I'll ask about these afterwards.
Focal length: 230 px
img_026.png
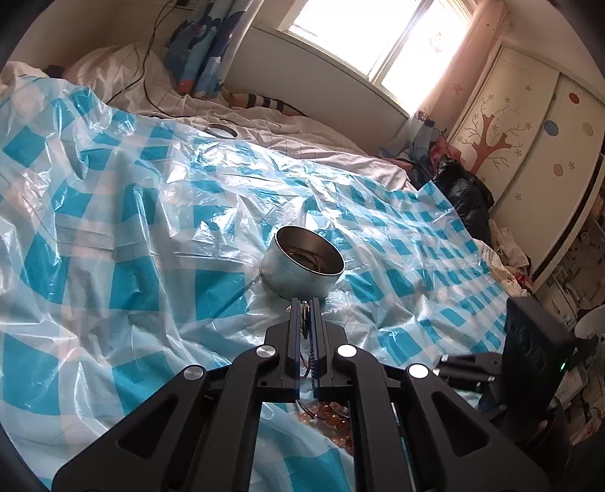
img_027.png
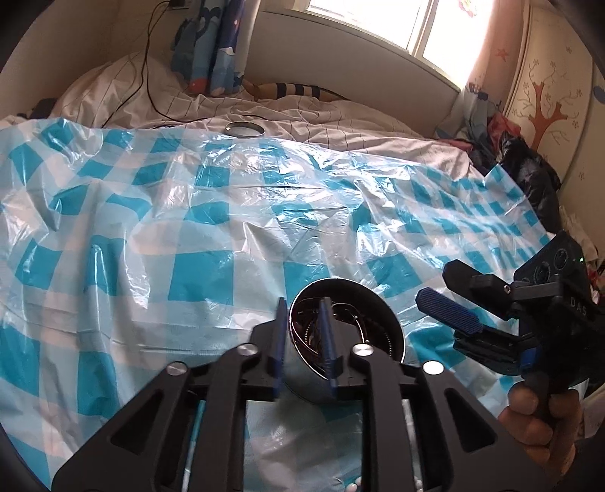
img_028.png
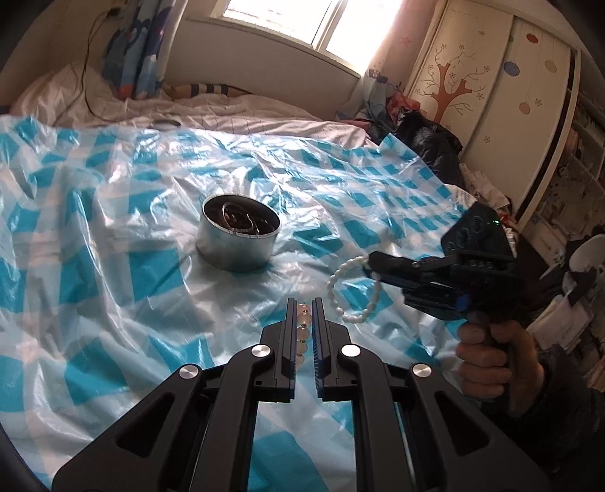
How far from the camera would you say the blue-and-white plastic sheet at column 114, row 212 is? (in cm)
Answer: Roughly 21.1 cm from the viewpoint.
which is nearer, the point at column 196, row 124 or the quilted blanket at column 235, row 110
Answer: Looks like the point at column 196, row 124.
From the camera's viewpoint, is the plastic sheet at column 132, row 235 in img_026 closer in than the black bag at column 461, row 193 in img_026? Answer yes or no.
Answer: Yes
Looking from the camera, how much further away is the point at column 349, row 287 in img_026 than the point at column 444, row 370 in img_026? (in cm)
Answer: The point at column 349, row 287 in img_026 sits 16.6 cm further back.
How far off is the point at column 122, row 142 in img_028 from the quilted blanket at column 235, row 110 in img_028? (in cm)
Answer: roughly 51.7 cm
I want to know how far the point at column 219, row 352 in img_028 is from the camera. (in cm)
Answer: 17.0 cm from the camera.
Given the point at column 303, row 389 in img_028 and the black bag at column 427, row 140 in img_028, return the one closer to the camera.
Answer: It looks like the point at column 303, row 389 in img_028 is nearer.
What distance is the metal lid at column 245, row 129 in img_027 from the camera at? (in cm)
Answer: Somewhere near 52.3 cm.
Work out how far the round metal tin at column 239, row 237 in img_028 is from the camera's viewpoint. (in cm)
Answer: Its depth is about 23.0 cm.
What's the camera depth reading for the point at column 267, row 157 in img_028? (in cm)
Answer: Approximately 53.2 cm.
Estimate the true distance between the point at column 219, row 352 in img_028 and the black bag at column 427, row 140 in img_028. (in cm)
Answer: It's about 114.2 cm.
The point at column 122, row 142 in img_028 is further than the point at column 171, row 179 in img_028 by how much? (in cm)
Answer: That's about 6.8 cm.
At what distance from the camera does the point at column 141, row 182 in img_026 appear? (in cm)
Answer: 24.1 cm.
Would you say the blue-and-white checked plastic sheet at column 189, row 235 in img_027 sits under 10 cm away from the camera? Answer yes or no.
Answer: No
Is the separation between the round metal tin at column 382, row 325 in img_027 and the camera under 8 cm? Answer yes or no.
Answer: No
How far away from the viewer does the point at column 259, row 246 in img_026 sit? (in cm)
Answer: The depth is 31.9 cm.
